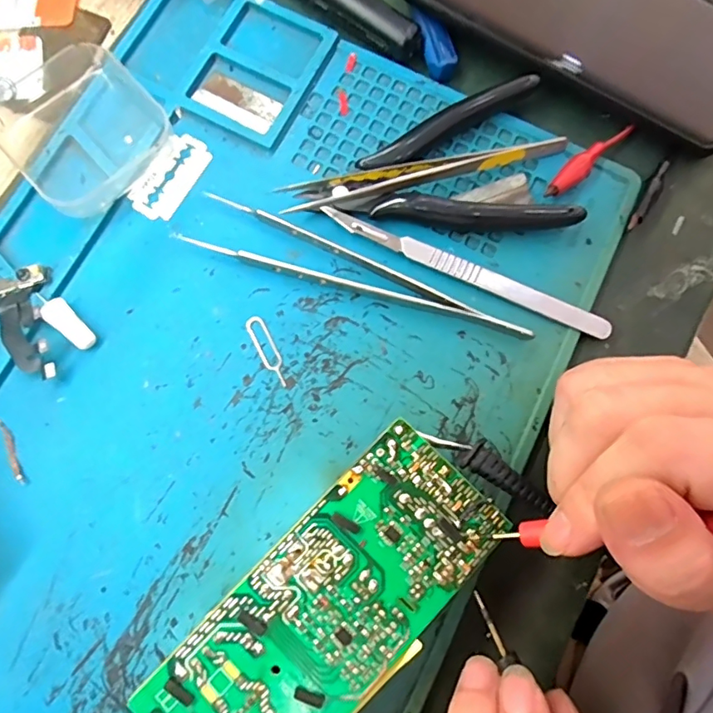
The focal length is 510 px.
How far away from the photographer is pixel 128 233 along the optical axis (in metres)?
0.225

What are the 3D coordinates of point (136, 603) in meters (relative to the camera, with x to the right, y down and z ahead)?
(-0.085, 0.095, 0.196)

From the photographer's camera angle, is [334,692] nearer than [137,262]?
Yes

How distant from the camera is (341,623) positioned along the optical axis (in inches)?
6.93

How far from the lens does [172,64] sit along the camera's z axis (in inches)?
9.55

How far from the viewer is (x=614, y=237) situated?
0.233m

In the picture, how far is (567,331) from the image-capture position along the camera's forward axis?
0.731 ft

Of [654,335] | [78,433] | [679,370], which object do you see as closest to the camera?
[679,370]

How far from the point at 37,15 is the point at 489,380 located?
277 millimetres

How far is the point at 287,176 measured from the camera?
234mm

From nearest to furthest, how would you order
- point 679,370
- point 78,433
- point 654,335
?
point 679,370 < point 78,433 < point 654,335

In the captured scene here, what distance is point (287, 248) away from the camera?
0.746 feet

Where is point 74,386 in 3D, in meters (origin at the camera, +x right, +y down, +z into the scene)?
(-0.118, 0.013, 0.212)

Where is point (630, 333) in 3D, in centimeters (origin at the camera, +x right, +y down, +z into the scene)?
(12.1, -1.0, 22.7)

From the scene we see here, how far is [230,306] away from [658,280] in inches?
7.54

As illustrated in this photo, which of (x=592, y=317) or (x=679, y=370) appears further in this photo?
(x=592, y=317)

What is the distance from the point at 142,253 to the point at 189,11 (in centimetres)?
12.4

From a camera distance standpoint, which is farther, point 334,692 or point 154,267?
point 154,267

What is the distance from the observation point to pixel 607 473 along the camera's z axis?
0.142m

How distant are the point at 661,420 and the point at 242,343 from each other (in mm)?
155

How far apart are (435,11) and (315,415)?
196 millimetres

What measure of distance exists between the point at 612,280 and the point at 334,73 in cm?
16.2

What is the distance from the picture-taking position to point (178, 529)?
20.2 centimetres
